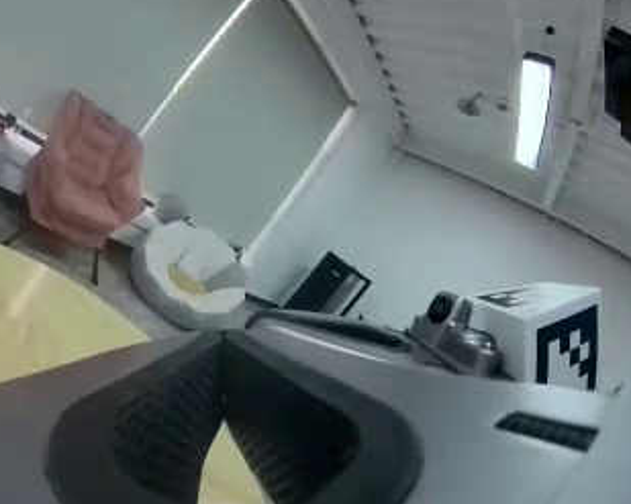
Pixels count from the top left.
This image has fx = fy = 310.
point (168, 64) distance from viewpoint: 1635 millimetres
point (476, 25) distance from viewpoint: 1746 millimetres
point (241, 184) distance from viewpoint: 2640 millimetres
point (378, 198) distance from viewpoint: 3674 millimetres
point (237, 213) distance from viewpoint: 2787 millimetres
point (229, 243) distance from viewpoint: 2929 millimetres
